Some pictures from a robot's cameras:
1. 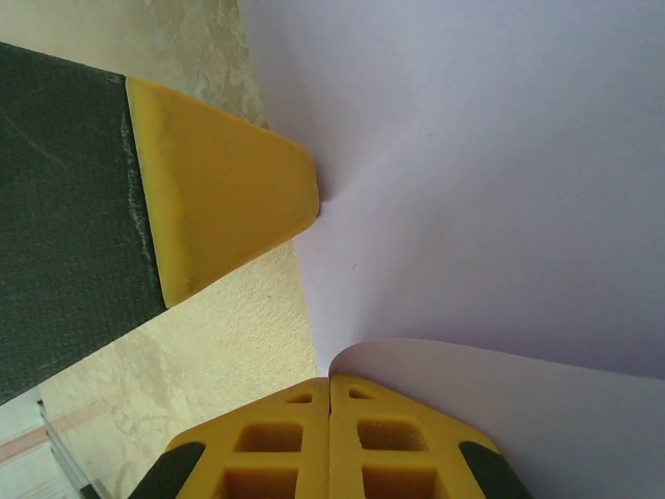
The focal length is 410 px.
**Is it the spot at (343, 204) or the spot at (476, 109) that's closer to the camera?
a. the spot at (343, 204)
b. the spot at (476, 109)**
b

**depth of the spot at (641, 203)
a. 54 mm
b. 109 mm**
a

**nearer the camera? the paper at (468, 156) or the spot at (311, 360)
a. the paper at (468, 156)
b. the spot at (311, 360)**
a

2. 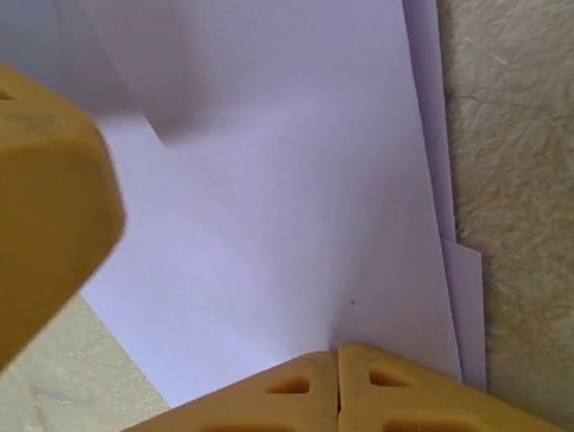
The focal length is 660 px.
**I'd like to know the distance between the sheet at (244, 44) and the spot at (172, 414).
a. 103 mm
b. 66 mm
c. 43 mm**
c

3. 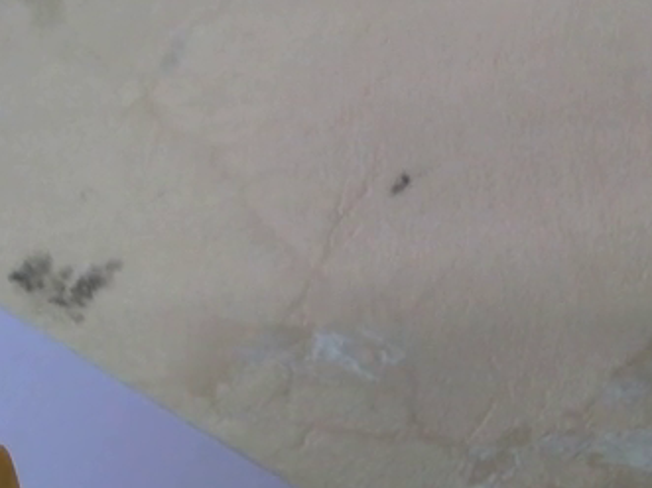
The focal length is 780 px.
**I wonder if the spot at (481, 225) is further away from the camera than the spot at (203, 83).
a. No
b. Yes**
a

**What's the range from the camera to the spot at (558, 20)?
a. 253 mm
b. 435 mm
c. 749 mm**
a

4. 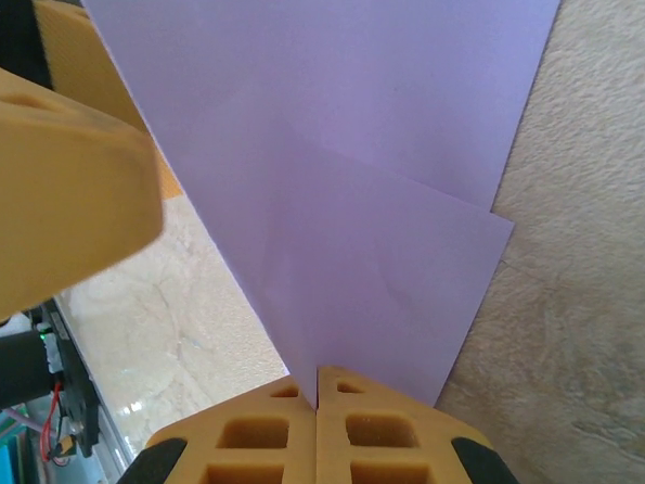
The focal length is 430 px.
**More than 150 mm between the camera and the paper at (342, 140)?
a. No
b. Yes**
a

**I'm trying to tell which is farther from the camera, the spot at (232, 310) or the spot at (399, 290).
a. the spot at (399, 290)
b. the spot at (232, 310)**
b

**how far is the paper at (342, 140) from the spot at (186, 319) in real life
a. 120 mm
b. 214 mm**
a

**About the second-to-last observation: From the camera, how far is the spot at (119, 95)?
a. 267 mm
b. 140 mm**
a

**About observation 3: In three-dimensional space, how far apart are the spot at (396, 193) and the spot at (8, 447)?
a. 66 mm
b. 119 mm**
b

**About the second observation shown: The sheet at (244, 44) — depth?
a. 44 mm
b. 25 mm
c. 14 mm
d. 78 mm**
d

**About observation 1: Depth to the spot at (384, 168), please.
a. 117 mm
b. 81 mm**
b

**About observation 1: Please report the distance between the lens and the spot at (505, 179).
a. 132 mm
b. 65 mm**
b

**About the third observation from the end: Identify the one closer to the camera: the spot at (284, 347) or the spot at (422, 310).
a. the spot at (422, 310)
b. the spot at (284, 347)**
a

